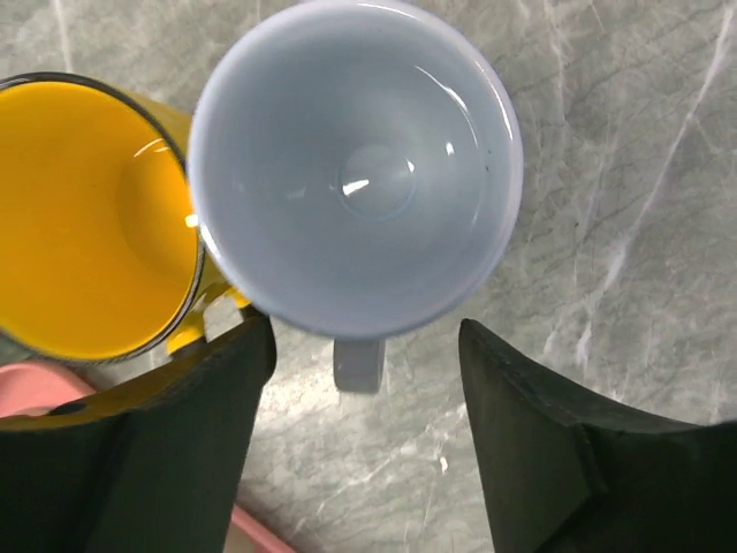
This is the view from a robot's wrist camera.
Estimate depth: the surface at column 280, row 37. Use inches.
about 4.4 in
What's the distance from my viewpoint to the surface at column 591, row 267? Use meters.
about 0.209 m
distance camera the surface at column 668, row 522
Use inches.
about 1.8 in
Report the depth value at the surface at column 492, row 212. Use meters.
about 0.116 m
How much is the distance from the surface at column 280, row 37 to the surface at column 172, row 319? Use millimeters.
about 87 mm
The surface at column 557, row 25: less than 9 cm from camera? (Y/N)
N
